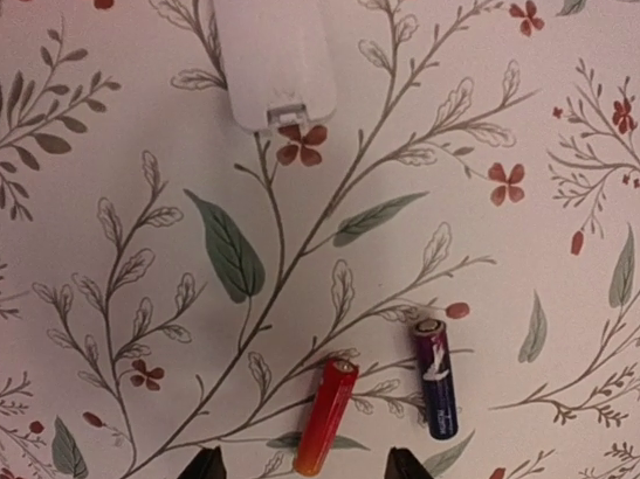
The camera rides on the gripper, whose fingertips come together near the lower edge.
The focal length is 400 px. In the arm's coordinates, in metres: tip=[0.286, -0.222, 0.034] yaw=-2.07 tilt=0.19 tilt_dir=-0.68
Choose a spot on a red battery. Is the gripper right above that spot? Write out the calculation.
Red battery: at (339, 374)
Going straight down, the gripper lands at: (302, 410)
Offset right in the image ≈ 0.011 m
Offset up in the image ≈ 0.015 m
Image right, in the arm's axes = (cos(yaw), sin(yaw)) = (cos(-2.07), sin(-2.07)) = (-0.479, -0.878)
Image up, in the arm's axes = (-sin(yaw), cos(yaw)) = (0.878, -0.479)
Move = offset right · image right + offset up · image up = 0.011 · (-0.479, -0.878) + 0.015 · (0.878, -0.479) = (0.008, -0.017) m
Goal = tip + move = (0.286, -0.222) + (0.008, -0.017) = (0.294, -0.239) m
Distance to move = √(0.008² + (-0.017)²) = 0.019 m
Lined up (within 0.02 m)? 0.019 < 0.02, so yes
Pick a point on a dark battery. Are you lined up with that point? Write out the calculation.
Dark battery: at (431, 339)
Going straight down, the gripper lands at: (302, 410)
Offset right in the image ≈ 0.037 m
Offset up in the image ≈ 0.026 m
Image right, in the arm's axes = (cos(yaw), sin(yaw)) = (cos(-2.07), sin(-2.07)) = (-0.479, -0.878)
Image up, in the arm's axes = (-sin(yaw), cos(yaw)) = (0.878, -0.479)
Move = offset right · image right + offset up · image up = 0.037 · (-0.479, -0.878) + 0.026 · (0.878, -0.479) = (0.005, -0.045) m
Goal = tip + move = (0.286, -0.222) + (0.005, -0.045) = (0.291, -0.267) m
Distance to move = √(0.005² + (-0.045)²) = 0.045 m
Lined up (within 0.02 m)? 0.045 ≥ 0.02, so no
